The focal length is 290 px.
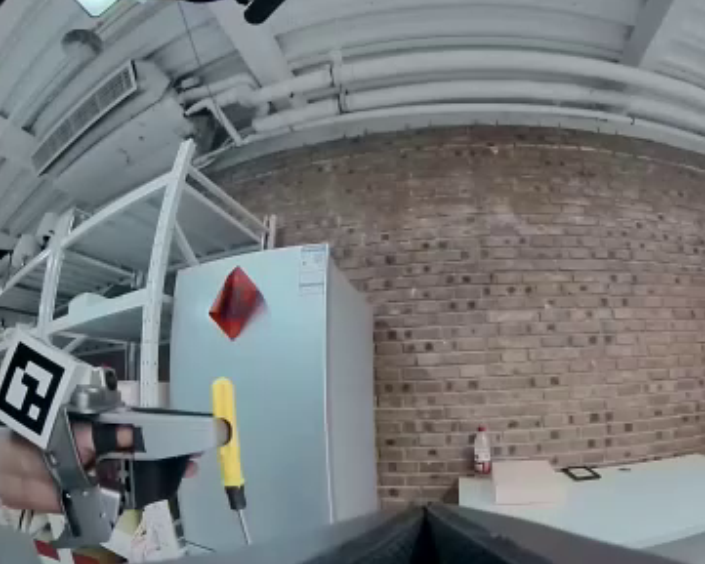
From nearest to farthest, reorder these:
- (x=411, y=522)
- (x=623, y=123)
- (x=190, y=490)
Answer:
(x=411, y=522) → (x=190, y=490) → (x=623, y=123)

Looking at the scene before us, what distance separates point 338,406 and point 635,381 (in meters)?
1.306

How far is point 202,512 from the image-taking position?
27.13 inches

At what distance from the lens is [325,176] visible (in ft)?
5.611

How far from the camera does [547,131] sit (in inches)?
56.34

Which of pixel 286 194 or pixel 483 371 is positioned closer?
pixel 483 371

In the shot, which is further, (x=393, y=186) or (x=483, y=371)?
(x=393, y=186)

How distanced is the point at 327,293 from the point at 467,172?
1.121 metres

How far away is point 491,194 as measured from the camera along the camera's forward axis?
1389mm

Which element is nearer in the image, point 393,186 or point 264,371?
point 264,371

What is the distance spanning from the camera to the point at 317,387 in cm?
68.5

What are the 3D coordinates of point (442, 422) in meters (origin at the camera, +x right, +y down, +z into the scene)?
(0.368, 0.589, 1.110)

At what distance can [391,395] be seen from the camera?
1.217 metres

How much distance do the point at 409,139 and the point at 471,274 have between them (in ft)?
2.851

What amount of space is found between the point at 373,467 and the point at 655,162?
7.402ft

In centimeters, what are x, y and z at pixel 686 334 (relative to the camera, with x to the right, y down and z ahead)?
(158.5, 14.0, 85.7)

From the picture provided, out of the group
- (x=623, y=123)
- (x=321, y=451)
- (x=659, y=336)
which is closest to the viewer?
(x=321, y=451)

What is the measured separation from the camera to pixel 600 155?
1.297 meters

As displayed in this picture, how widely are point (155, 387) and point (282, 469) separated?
1.466ft

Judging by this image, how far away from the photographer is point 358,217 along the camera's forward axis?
5.095 ft

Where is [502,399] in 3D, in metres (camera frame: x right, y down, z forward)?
(0.626, 0.478, 1.062)

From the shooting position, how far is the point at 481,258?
4.246 feet

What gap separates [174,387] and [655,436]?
6.329 feet
